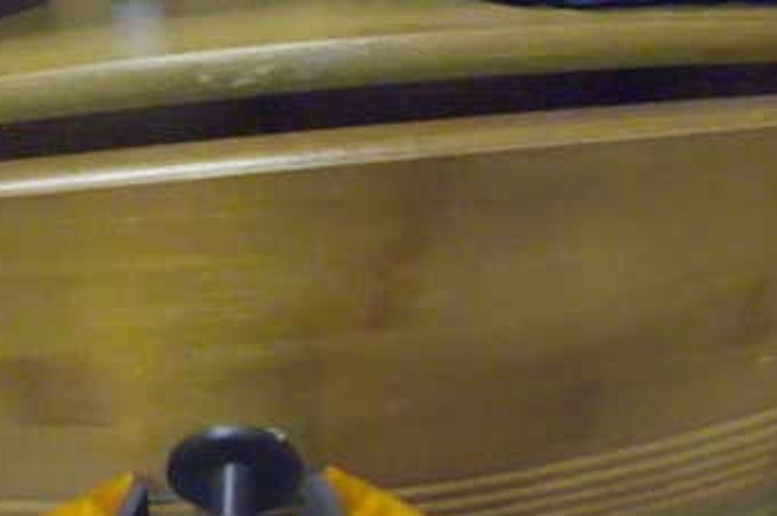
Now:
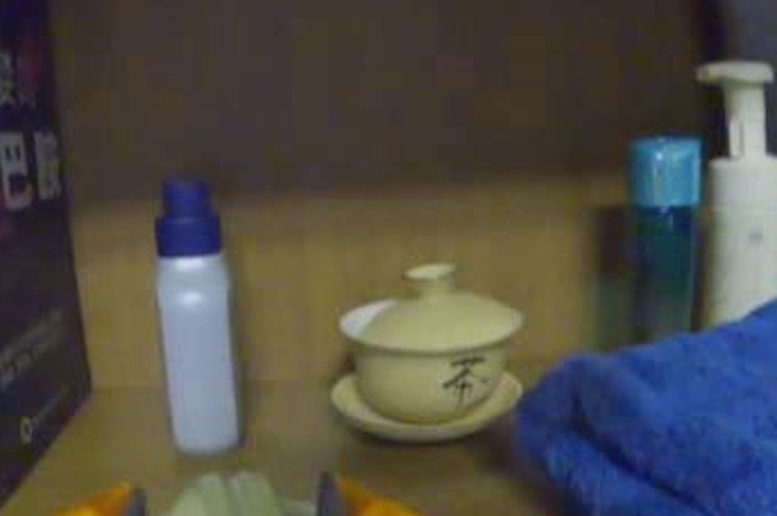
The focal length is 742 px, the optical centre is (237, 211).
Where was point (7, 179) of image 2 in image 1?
out of view
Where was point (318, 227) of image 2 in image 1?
out of view
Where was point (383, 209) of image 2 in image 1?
out of view
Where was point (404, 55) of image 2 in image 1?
out of view
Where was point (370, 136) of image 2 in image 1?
out of view
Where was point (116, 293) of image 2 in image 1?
out of view
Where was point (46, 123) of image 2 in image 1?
out of view
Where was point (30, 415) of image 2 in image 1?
out of view
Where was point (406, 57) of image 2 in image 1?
out of view
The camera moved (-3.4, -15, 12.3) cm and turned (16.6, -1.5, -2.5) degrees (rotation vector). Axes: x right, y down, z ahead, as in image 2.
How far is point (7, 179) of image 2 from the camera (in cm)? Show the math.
Match in image 1: out of view, so can't triangulate
Estimated depth ≈ 32.4 cm
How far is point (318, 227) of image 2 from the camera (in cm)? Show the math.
Match in image 1: out of view, so can't triangulate
Estimated depth ≈ 41.4 cm
